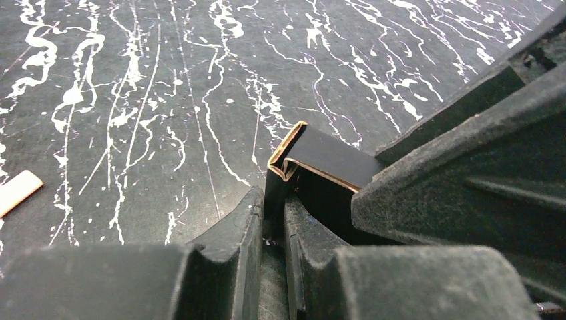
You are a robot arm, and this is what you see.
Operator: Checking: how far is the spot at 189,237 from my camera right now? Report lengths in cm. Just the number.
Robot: 16.8
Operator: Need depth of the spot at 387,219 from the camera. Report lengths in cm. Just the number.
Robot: 8.6
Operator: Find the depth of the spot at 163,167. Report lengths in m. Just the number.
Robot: 0.193
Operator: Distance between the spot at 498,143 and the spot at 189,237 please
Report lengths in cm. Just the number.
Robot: 15.3
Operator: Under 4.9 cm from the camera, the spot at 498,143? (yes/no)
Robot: No
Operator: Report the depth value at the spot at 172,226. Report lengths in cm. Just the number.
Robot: 17.0
